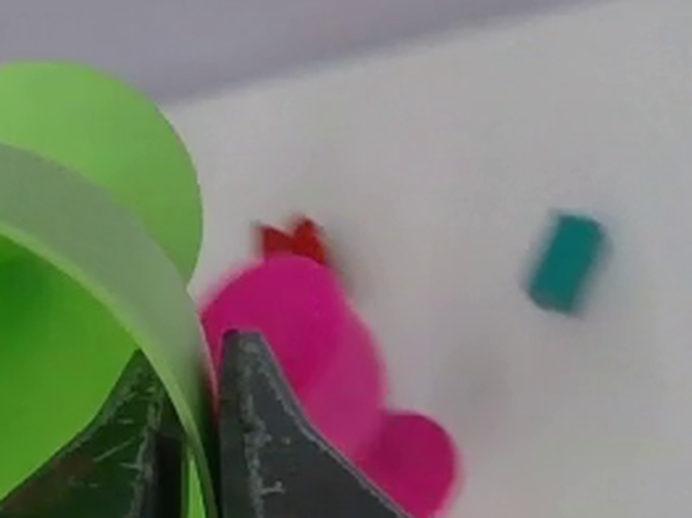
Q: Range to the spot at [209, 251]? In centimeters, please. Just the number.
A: 77.2
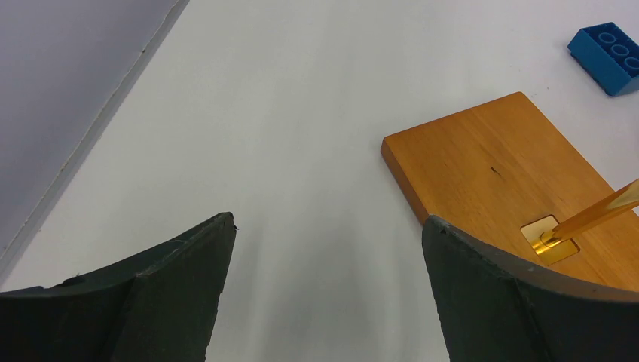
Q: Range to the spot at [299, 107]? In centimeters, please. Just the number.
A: 27.5
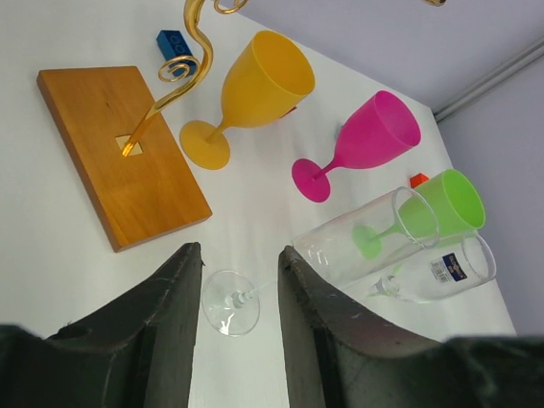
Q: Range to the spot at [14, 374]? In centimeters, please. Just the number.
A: 3.2
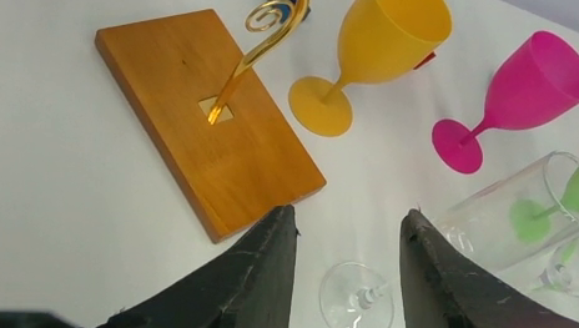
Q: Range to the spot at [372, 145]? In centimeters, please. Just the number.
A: 57.5
